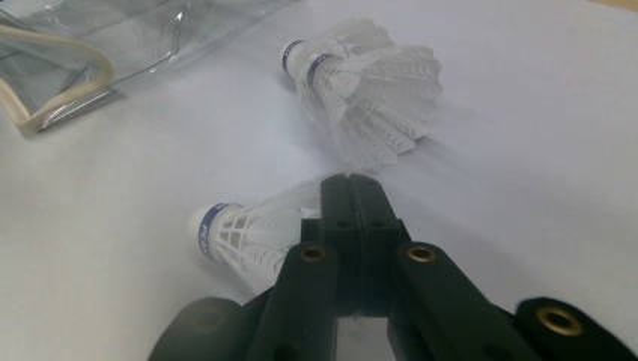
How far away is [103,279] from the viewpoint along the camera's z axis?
0.15 metres

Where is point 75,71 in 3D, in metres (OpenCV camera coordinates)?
(-0.186, -0.083, 0.249)

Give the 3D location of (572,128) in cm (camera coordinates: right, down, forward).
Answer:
(14.1, -2.9, 18.0)

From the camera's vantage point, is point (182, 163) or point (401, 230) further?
point (182, 163)

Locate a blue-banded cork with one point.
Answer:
[206,232]

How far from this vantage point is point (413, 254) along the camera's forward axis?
0.07 m

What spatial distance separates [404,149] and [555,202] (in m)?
0.08

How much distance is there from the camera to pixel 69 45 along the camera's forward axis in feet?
0.64

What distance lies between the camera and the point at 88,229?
0.552 ft

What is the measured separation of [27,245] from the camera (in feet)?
0.54

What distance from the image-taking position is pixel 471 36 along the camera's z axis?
240mm

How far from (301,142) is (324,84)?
36mm

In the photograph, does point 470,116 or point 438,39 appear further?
point 438,39

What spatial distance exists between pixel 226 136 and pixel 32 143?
0.433ft

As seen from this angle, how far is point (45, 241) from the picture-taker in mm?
166

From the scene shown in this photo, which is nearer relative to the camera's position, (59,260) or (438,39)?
(59,260)

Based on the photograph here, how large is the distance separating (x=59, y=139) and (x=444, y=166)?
9.48 inches

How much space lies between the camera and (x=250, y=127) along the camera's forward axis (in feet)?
0.67
